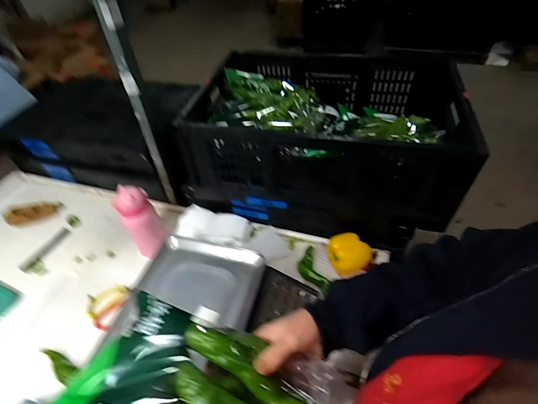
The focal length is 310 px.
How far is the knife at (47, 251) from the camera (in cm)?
81.0
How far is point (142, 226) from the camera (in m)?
0.704
